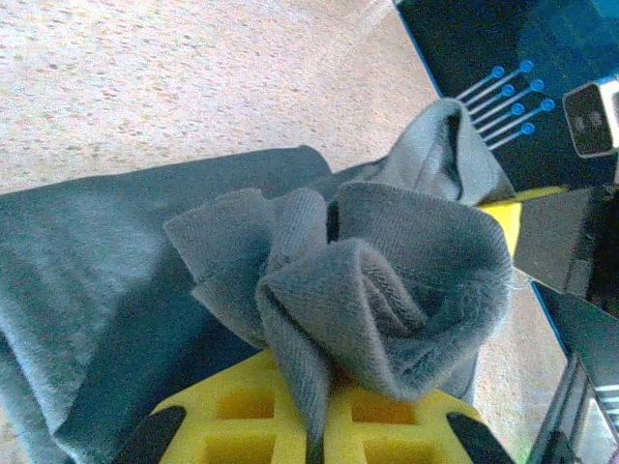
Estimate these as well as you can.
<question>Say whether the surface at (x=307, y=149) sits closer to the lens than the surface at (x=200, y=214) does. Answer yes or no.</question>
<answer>no</answer>
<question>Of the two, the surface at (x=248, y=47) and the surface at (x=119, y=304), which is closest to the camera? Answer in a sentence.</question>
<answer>Depth-wise, of the surface at (x=248, y=47) and the surface at (x=119, y=304), the nearer is the surface at (x=119, y=304).</answer>
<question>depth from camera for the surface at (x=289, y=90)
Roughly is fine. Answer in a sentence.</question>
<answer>Measured from the camera, the surface at (x=289, y=90) is 352 millimeters away.</answer>
